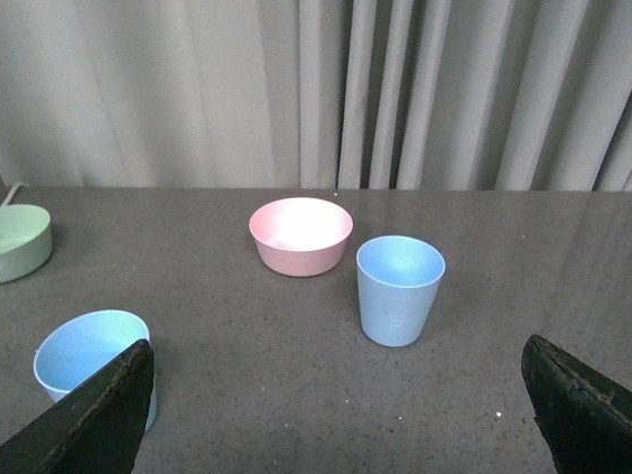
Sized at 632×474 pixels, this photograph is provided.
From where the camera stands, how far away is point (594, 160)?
675 mm

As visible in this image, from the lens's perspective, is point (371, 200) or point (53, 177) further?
point (53, 177)

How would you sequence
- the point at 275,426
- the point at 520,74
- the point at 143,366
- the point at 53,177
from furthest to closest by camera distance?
1. the point at 53,177
2. the point at 520,74
3. the point at 275,426
4. the point at 143,366

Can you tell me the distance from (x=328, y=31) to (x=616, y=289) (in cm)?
45.9

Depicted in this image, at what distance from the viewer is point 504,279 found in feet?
1.681

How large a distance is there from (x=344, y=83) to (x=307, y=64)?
6.2 cm

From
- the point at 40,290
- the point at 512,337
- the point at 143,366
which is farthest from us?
the point at 40,290

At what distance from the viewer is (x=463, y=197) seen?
0.695 meters

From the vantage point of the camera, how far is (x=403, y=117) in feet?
2.171

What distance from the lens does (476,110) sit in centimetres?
64.8

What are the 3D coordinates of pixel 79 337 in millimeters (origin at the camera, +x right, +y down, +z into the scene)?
(-181, 77, 331)

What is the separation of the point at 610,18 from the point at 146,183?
69.0cm

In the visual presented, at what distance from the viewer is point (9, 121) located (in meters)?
0.673

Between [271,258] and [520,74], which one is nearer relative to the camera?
[271,258]

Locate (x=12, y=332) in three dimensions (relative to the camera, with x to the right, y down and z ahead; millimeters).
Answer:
(-301, 95, 426)

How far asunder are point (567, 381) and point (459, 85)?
2.043ft

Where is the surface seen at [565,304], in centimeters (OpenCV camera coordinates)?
(26.3, 7.1, 47.6)

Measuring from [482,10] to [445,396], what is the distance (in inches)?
18.78

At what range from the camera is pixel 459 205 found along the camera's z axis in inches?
26.46

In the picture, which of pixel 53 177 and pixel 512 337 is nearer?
pixel 512 337

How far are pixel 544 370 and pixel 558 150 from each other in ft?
2.303

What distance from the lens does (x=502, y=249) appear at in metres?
0.569

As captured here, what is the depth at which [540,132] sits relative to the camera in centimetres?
65.5
